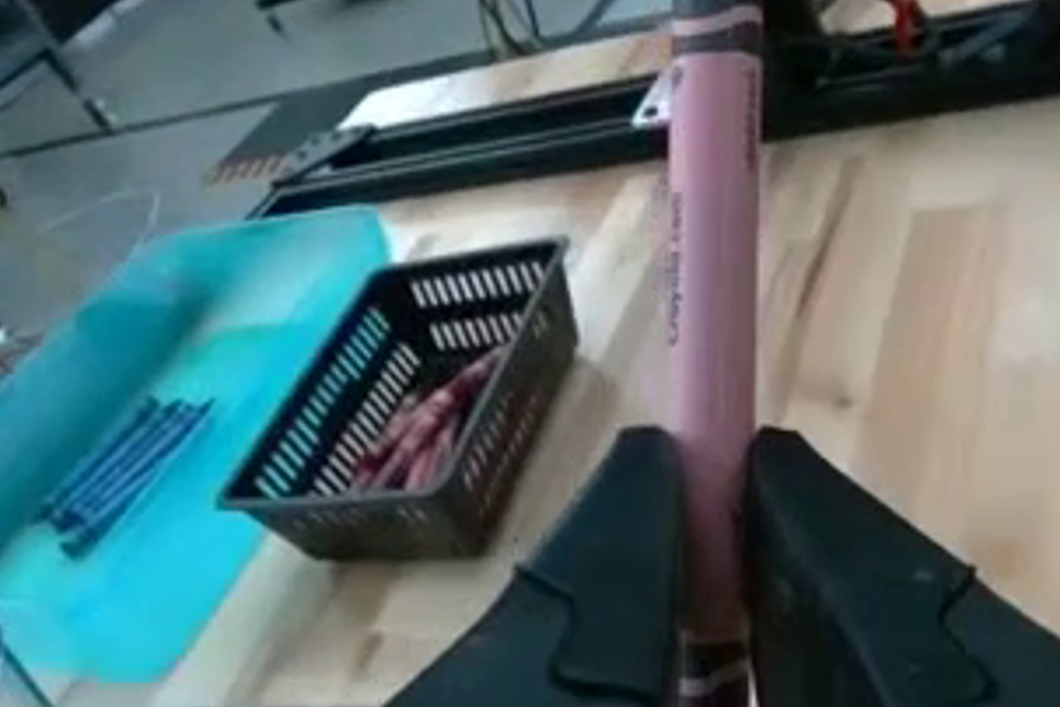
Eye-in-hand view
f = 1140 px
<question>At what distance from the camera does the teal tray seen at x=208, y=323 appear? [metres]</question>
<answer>It's 0.689 m away.</answer>
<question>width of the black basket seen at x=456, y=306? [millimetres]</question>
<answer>Close to 166 mm.</answer>
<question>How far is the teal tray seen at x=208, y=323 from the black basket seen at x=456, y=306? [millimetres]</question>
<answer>It's about 221 mm.</answer>
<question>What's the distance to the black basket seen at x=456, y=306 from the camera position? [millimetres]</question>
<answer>About 549 mm from the camera.</answer>
